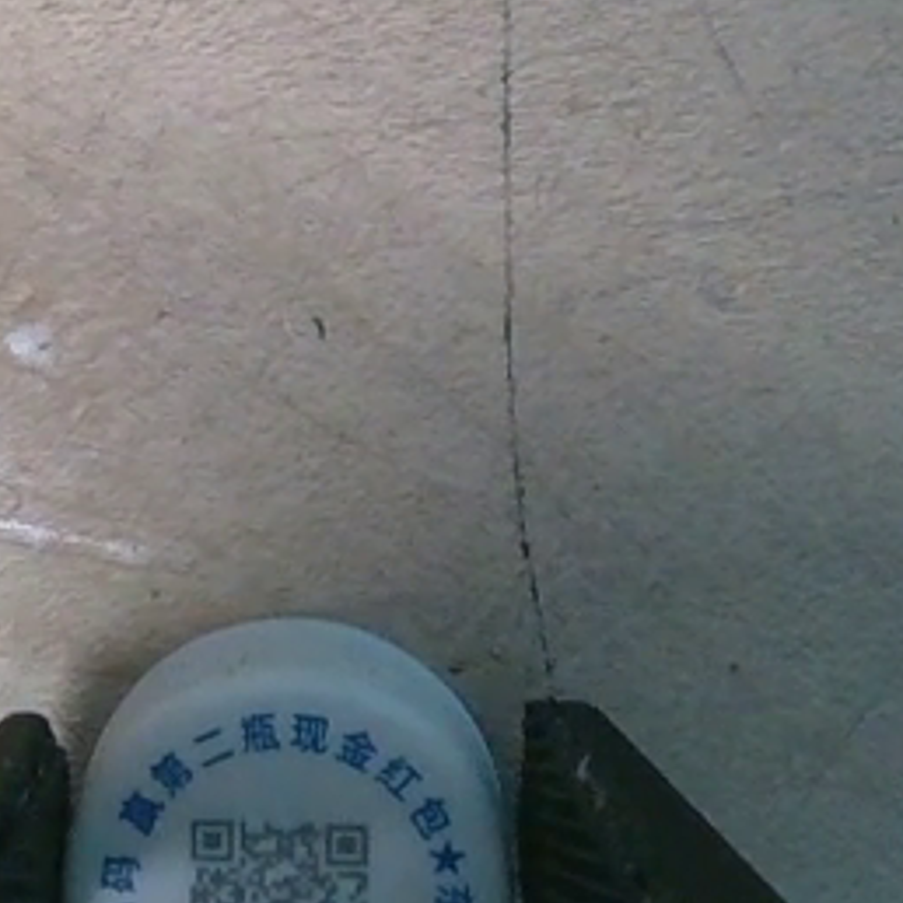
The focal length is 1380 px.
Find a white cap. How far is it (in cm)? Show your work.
Pixel: (288, 855)
Edge pixels: (68, 868), (505, 868)
Size in the image = 505 - 68 = 437 px
Actual size ~ 2.9 cm
Distance = focal length * actual size / size in the image = 1380 * 2.9 / 437 = 9.2 cm
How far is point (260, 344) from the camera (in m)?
0.099
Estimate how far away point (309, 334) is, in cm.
9.9
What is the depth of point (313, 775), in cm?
8.8
